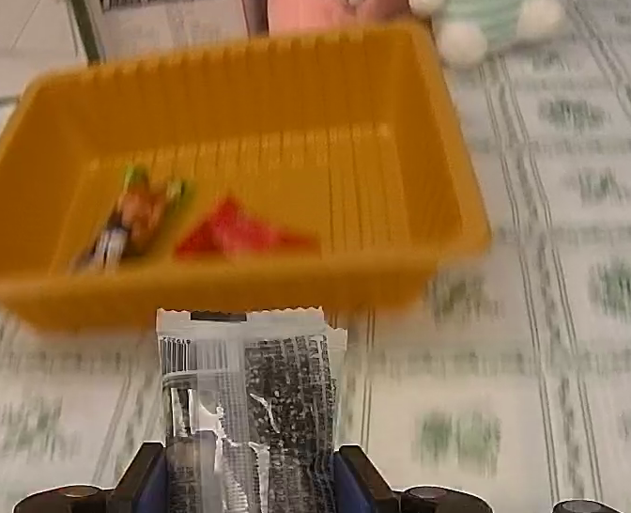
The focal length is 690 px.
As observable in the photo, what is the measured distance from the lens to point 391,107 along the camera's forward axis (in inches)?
17.91

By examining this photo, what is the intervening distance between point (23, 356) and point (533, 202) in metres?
0.305

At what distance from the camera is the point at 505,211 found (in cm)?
40.0

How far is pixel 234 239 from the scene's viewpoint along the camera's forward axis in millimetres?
362

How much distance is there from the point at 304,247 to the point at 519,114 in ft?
0.696

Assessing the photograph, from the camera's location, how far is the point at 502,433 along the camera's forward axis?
29.3 centimetres

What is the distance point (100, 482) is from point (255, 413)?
0.191 m

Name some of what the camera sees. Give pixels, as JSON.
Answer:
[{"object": "clear sachet", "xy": [253, 481]}]

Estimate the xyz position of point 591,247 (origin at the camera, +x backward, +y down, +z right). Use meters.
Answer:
(-0.372, -0.006, 0.154)

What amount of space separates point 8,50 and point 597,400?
538 millimetres

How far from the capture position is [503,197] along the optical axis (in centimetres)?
40.9

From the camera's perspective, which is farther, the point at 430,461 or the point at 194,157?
the point at 194,157

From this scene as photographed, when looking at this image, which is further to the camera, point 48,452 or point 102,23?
point 102,23

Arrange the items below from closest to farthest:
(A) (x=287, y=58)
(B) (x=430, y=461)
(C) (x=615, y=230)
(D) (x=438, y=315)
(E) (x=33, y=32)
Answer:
(B) (x=430, y=461), (D) (x=438, y=315), (C) (x=615, y=230), (A) (x=287, y=58), (E) (x=33, y=32)

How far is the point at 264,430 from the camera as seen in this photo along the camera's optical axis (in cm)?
13.7

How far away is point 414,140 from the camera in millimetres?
407

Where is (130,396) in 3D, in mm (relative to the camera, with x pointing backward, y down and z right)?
(-332, 68, -90)

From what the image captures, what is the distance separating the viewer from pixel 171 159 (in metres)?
0.470
